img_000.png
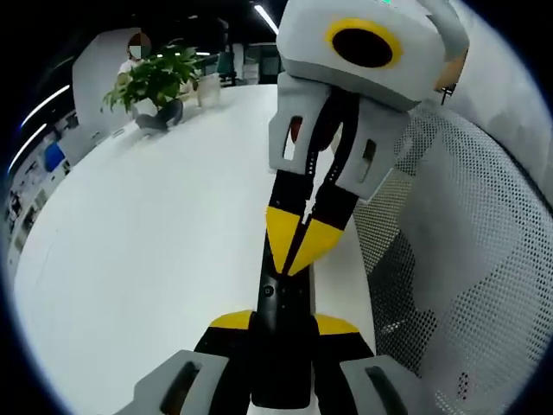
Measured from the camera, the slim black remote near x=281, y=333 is 10.6cm away.
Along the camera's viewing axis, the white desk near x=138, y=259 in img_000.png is 16.0cm out.
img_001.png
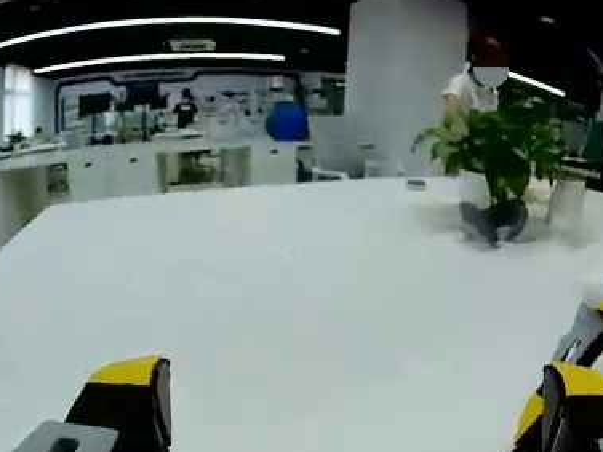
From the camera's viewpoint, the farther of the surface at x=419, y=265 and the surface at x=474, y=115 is the surface at x=474, y=115.
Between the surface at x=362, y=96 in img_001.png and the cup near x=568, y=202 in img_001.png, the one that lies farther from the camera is the surface at x=362, y=96 in img_001.png.
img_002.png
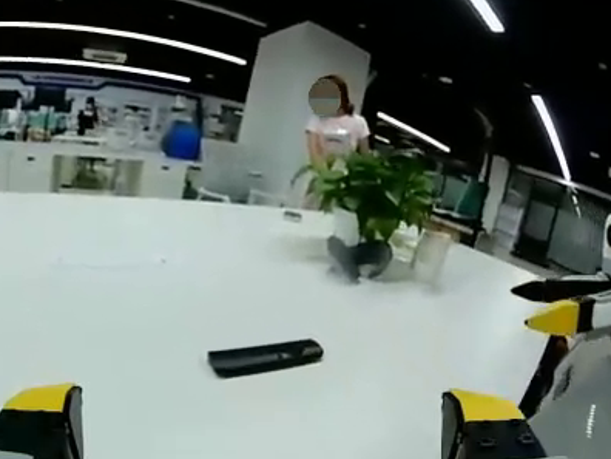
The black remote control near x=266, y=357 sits 37.4cm from the camera.
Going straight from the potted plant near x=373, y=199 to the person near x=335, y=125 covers 104.3cm.
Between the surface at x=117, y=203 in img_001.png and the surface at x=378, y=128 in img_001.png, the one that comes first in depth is the surface at x=117, y=203 in img_001.png.
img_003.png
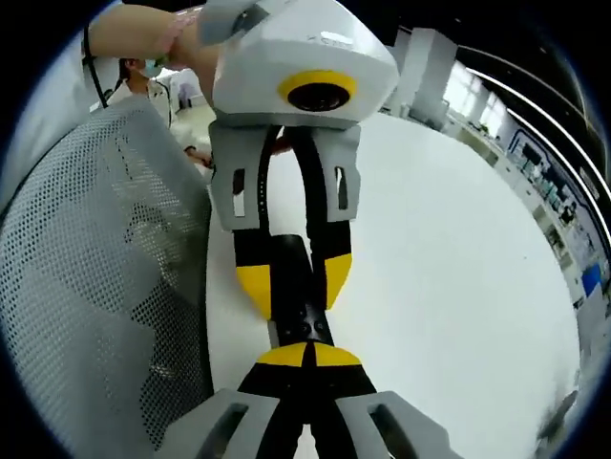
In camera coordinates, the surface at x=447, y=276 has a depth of 20.8cm.
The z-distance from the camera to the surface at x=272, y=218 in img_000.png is 12.4cm.
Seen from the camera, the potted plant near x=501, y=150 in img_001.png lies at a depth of 64.5cm.
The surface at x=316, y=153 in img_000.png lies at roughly 11.4cm from the camera.
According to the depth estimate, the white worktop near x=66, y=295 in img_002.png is 37.5cm from the camera.
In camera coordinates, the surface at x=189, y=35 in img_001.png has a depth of 398.5cm.
